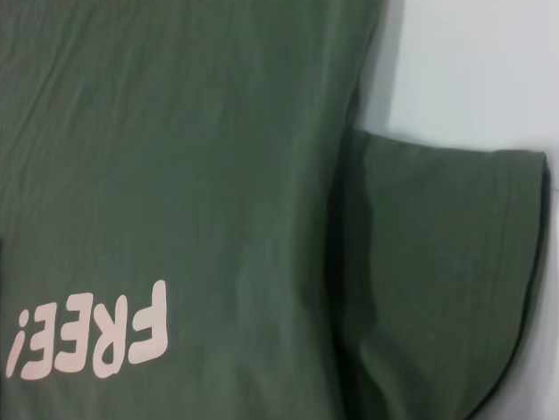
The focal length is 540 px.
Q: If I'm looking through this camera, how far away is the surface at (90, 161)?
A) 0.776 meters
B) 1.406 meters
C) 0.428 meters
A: C
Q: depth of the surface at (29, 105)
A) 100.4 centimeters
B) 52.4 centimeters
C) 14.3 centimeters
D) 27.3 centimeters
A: B
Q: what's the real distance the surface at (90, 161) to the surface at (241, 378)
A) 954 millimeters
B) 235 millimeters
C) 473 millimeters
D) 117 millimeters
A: B
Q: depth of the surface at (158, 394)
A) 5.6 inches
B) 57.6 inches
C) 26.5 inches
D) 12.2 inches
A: D
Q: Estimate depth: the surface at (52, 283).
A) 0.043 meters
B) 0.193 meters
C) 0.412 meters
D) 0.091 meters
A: C
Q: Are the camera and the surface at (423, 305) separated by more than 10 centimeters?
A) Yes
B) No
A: A
